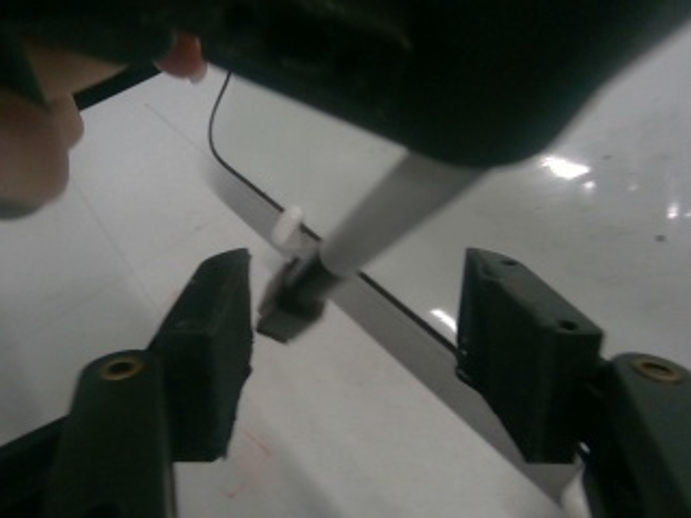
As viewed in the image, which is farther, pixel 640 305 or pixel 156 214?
pixel 156 214

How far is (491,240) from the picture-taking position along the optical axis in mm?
181

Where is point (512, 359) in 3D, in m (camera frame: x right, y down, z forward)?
(0.029, 0.017, 0.083)

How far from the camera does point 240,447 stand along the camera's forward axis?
0.661 ft

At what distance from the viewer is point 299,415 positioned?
208 millimetres

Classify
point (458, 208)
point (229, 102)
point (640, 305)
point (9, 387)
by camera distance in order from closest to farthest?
point (640, 305), point (458, 208), point (9, 387), point (229, 102)

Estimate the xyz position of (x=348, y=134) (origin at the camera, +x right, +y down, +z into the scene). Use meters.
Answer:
(0.001, -0.061, 0.232)

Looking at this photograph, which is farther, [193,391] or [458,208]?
[458,208]

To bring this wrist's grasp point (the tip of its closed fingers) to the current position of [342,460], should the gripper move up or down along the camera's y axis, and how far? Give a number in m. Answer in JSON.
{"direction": "down", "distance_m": 0.076}

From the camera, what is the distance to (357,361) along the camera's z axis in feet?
0.725

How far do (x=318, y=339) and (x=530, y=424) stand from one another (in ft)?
0.527

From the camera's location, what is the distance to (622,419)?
0.065 metres

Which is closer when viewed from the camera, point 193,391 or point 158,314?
point 193,391

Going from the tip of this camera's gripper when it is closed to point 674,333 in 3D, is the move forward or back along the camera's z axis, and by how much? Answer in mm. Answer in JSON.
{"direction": "forward", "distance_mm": 31}

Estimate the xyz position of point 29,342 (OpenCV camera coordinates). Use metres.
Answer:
(-0.183, 0.048, 0.258)

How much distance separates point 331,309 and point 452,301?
0.075 meters

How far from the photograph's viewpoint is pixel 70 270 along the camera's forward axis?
0.293m

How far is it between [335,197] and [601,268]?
0.119 m

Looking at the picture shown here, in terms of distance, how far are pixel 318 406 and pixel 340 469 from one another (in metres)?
0.029

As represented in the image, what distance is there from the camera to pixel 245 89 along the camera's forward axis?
28.9cm

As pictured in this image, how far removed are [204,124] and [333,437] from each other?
0.953 feet

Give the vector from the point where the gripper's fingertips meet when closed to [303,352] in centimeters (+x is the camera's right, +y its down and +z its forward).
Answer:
(-2.2, 3.9, 11.6)

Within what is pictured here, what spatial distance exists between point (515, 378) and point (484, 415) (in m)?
0.124

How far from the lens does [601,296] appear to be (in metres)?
0.156

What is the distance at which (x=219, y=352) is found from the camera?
7.2cm

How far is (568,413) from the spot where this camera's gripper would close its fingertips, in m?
0.053

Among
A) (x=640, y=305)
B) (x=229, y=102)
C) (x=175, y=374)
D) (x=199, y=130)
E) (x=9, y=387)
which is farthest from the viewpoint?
(x=199, y=130)
